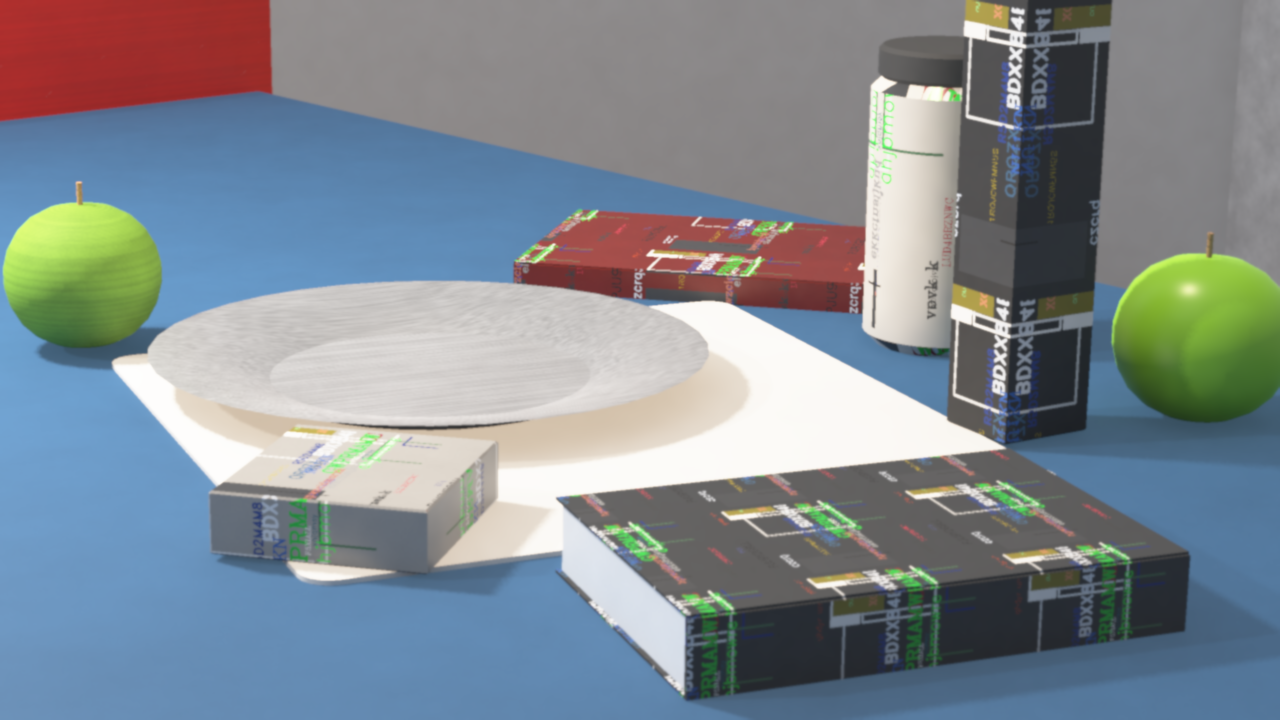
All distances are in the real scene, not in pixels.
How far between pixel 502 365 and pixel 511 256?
24.1cm

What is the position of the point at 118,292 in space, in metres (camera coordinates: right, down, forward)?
(-0.231, -0.030, 1.128)

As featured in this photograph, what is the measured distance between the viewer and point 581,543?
861 millimetres

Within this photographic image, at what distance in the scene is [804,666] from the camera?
2.580 ft

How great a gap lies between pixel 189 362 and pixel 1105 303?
1.521ft

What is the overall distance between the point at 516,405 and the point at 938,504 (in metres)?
0.244

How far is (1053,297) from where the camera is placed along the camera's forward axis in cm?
102.3

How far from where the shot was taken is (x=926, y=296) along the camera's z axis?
115.4cm

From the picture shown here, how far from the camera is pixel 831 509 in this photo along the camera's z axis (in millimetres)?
867

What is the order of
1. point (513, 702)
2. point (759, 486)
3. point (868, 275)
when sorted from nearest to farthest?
point (513, 702), point (759, 486), point (868, 275)

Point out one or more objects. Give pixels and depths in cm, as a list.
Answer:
- plate (428, 354): 113.7 cm
- book (702, 260): 128.4 cm

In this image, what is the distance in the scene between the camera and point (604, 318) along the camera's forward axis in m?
1.169

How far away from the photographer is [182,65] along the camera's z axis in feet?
5.962

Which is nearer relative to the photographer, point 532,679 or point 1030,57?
point 532,679

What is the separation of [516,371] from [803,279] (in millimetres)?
196

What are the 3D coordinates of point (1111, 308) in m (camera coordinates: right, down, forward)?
(0.233, -0.025, 1.260)

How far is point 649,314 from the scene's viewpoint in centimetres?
116.5

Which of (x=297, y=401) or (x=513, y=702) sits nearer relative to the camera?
(x=513, y=702)
